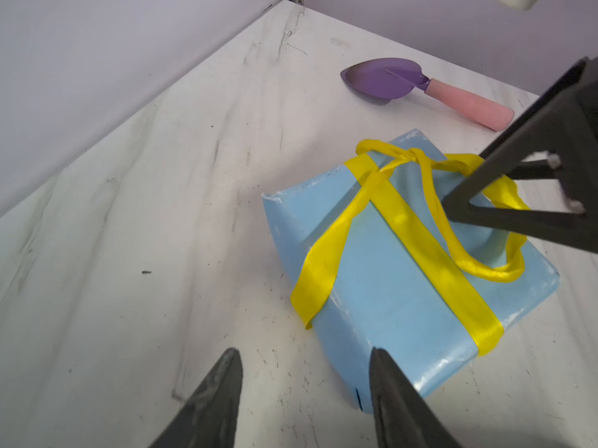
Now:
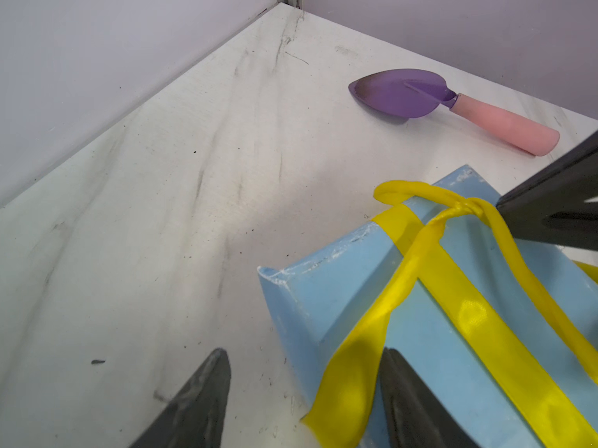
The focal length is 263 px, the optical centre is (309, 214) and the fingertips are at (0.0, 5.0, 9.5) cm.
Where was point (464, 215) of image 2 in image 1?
[407, 163]
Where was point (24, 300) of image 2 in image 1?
[90, 231]
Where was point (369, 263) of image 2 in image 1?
[339, 191]
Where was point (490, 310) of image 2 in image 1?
[416, 218]
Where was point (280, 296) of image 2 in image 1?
[276, 209]
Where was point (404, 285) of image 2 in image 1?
[360, 203]
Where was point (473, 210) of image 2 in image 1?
[411, 158]
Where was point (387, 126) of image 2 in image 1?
[371, 106]
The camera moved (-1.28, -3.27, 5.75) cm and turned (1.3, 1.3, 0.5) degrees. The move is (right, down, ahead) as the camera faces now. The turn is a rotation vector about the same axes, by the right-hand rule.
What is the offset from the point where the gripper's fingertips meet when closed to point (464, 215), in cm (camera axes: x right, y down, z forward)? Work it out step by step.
Same point in image 1: (407, 163)
Lens distortion: small
Corrected for the turn = (407, 163) rotated by (-1.3, -1.3, -0.5) degrees = (399, 169)
Shift in x = 399 - 464 = -65 px
Pixels from centre = 399 - 309 = 90 px
Depth = (focal length * move right - pixels from centre * move ahead) / shift = (263 * (-1.28) - 90 * 5.75) / (-65) = (-336.64 - 517.5) / (-65) = -854.14 / (-65) = 13.1 cm
Right of the camera = (x - centre x) * depth / focal length = (464 - 309) * 13.1 / 263 = 7.7 cm
Down from the camera = (y - centre y) * depth / focal length = (215 - 214) * 13.1 / 263 = 0.0 cm
From the fingertips = (right, down, depth) - fingertips = (7.7, 0.0, 13.1) - (0.0, 5.0, 9.5) = (7.7, -5.0, 3.6) cm
Between the fingers? no
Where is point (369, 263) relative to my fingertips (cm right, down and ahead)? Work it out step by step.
Same point in image 1: (339, 191)
Lens distortion: small, but non-square pixels can throw off triangulation
Depth ~ 11.8 cm
Right of the camera ~ 2.7 cm
Down from the camera ~ 2.0 cm
From the fingertips = (right, down, depth) - fingertips = (2.7, 2.0, 11.8) - (0.0, 5.0, 9.5) = (2.7, -3.0, 2.3) cm
Between the fingers? no
